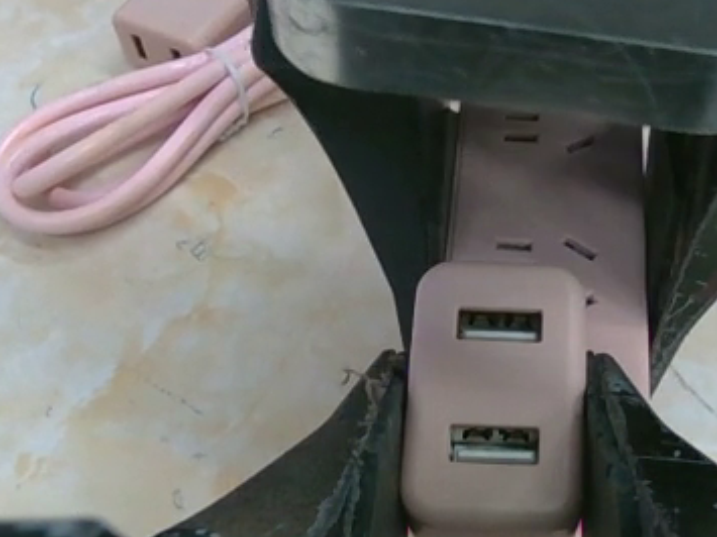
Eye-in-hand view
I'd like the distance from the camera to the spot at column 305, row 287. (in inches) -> I'd estimate 11.3 inches.
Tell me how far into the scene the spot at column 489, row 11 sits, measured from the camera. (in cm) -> 6.3 centimetres, roughly.
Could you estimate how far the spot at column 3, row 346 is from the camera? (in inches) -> Depth: 11.1 inches.
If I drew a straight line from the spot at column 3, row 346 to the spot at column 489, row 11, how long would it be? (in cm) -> They're about 25.2 centimetres apart.
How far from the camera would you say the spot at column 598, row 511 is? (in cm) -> I'd estimate 10.0 centimetres.
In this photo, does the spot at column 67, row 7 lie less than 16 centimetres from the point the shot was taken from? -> No.
